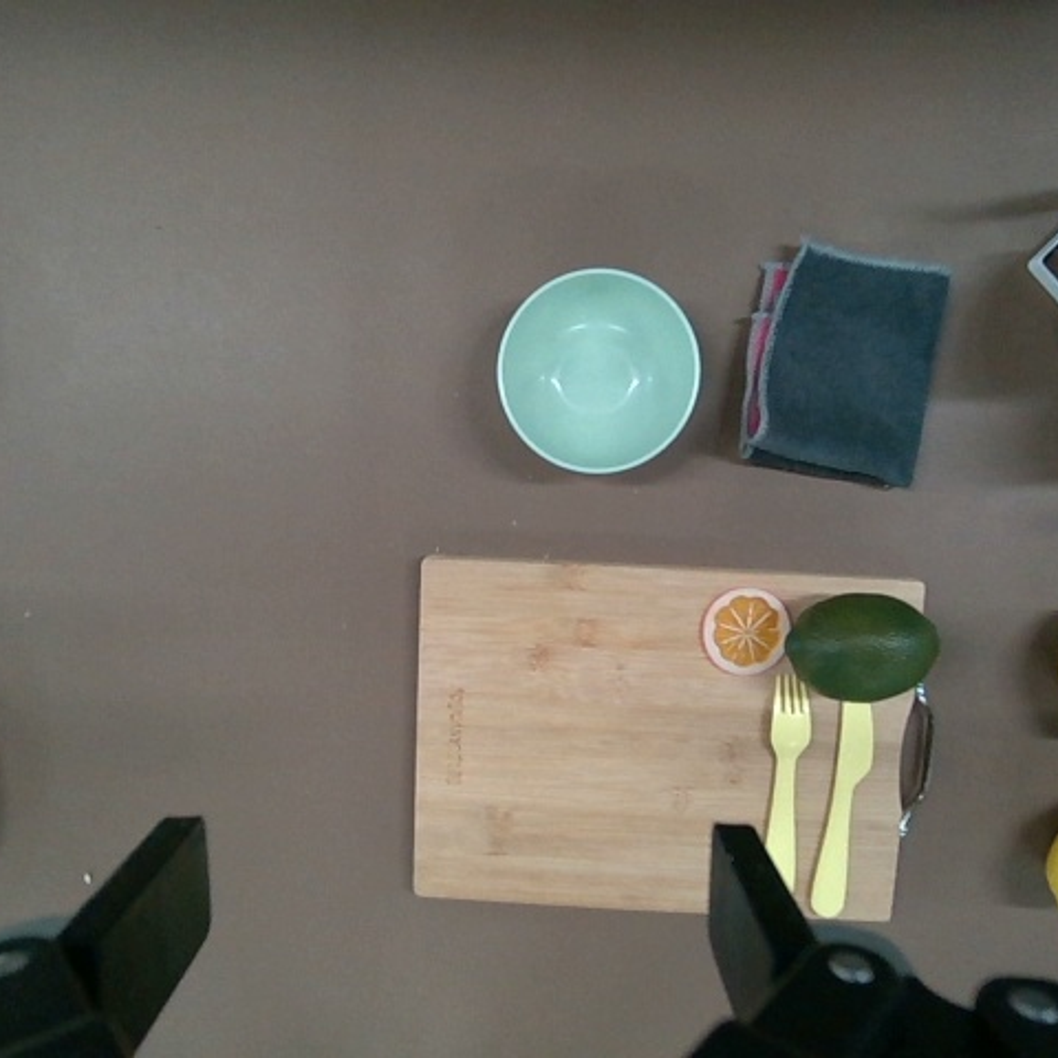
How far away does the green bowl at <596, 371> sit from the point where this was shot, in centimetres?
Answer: 54.8 cm
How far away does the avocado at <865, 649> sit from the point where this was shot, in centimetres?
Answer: 49.9 cm
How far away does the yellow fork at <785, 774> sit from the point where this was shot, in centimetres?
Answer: 56.7 cm
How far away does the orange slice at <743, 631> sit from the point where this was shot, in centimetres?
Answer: 55.6 cm
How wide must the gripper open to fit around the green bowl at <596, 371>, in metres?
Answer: 0.123 m
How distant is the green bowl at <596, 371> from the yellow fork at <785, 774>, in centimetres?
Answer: 29.5 cm
